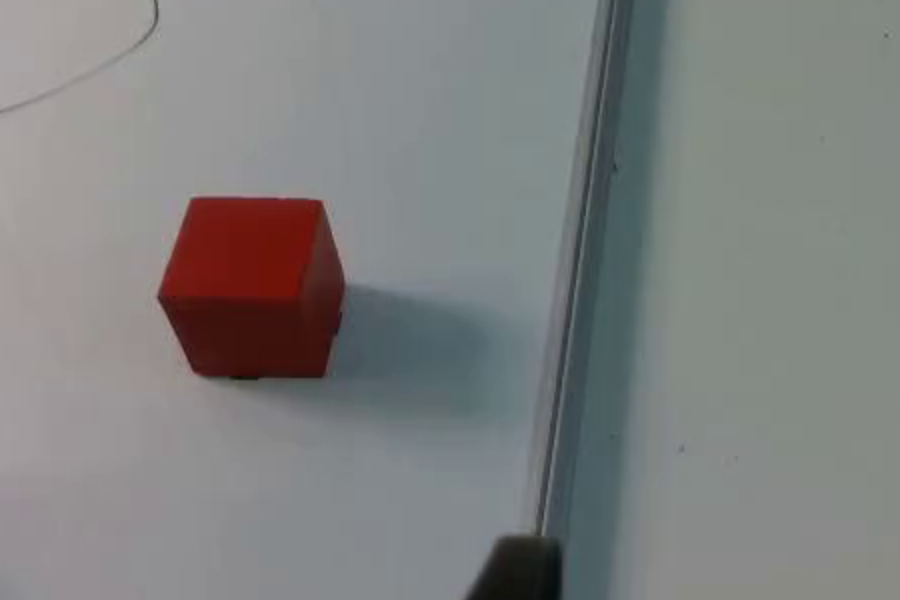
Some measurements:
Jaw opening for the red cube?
7 centimeters

